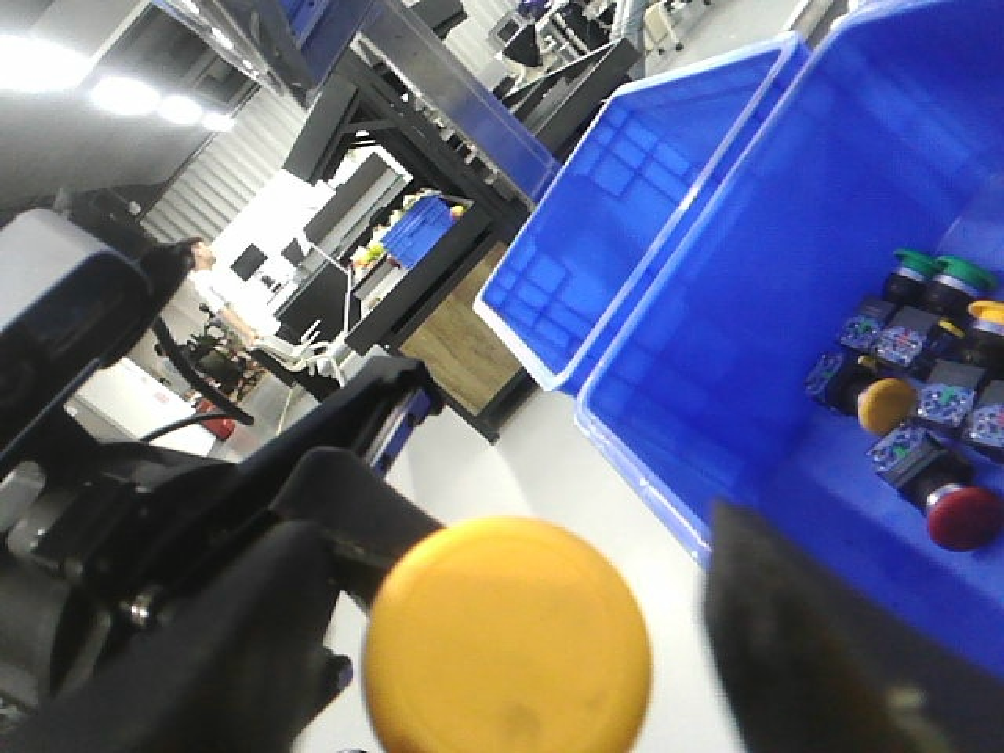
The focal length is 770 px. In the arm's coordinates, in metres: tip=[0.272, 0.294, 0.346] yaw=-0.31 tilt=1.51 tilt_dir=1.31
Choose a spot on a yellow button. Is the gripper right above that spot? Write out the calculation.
Yellow button: pixel (507, 639)
Going straight down, the gripper lands at: (516, 570)
Gap right in the picture ≈ 0.000 m
Gap up in the picture ≈ -0.016 m
Picture right, in the arm's axes = (cos(yaw), sin(yaw)) = (cos(-0.31), sin(-0.31)) = (0.952, -0.305)
Picture up, in the arm's axes = (-sin(yaw), cos(yaw)) = (0.305, 0.952)
Move = gap right * picture right + gap up * picture up = 0.000 * (0.952, -0.305) + (-0.016) * (0.305, 0.952) = (-0.005, -0.015) m
Target = tip + move = (0.272, 0.294) + (-0.005, -0.015) = (0.267, 0.279) m
Length of the move = sqrt((-0.005)^2 + (-0.015)^2) = 0.016 m
Lined up (within 0.02 m)? 0.016 < 0.02, so yes
